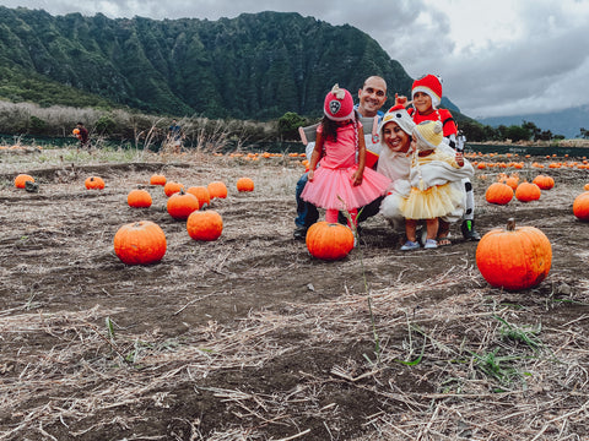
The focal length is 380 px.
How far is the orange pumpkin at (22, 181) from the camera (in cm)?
747.7
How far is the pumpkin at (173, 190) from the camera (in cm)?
689.1
